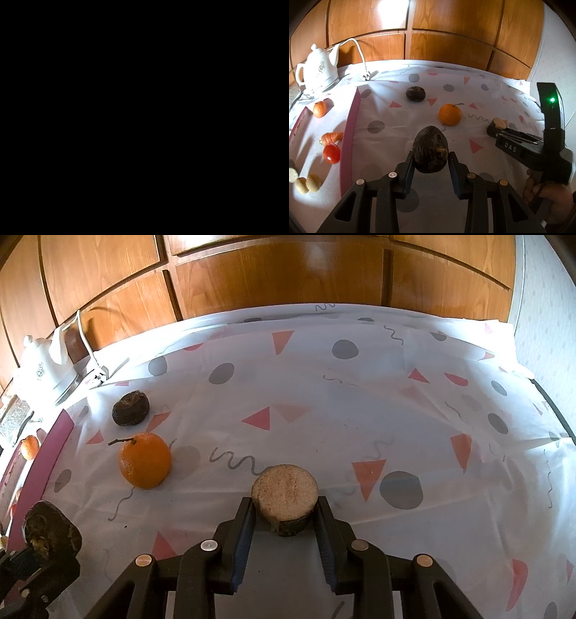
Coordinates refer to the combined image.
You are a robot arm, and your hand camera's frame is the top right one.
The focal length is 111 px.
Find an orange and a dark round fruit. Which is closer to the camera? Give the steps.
Orange: pixel (449, 115), depth ≈ 17.9 cm
Dark round fruit: pixel (415, 93), depth ≈ 21.7 cm
Comparison: 17.9 < 21.7
Closer: orange
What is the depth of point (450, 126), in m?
0.192
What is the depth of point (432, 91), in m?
0.271
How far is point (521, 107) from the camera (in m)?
0.315
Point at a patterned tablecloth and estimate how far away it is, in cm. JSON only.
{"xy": [389, 115], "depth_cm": 18.8}
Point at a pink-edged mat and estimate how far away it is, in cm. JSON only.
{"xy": [348, 136], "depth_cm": 12.1}
